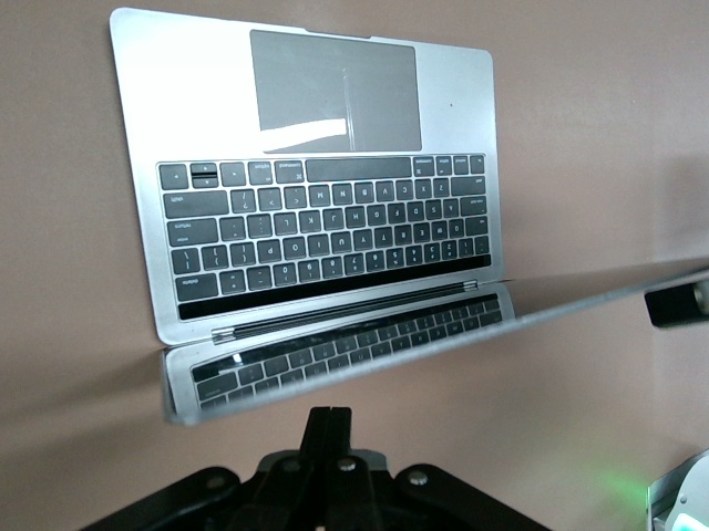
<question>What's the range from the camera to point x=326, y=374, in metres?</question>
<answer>About 0.261 m from the camera.</answer>
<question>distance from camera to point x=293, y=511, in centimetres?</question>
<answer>I'd say 9.4 cm.</answer>
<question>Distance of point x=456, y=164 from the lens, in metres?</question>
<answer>0.380 m from the camera.</answer>
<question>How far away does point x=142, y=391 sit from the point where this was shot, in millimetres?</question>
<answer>The camera is 285 mm from point x=142, y=391.</answer>
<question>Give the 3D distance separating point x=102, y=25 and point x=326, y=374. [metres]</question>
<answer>~0.252 m</answer>
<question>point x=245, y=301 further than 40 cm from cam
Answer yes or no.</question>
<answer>No.</answer>
